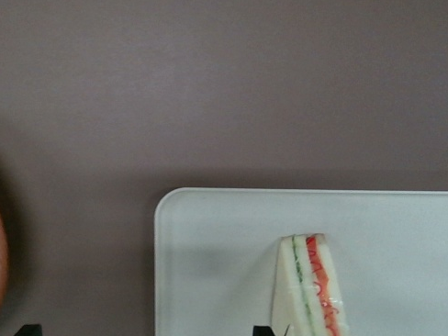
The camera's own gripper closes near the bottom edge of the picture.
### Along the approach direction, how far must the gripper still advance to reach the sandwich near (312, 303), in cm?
17.8 cm or so.

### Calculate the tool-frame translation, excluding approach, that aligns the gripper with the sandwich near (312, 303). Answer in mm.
Go 147 mm right and 64 mm down.

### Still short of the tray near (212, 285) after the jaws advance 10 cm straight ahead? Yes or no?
Yes.

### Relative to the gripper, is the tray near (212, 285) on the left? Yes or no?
No.

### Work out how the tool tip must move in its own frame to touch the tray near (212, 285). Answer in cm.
Move the gripper 5.5 cm right, 6.8 cm down and 23.9 cm forward.

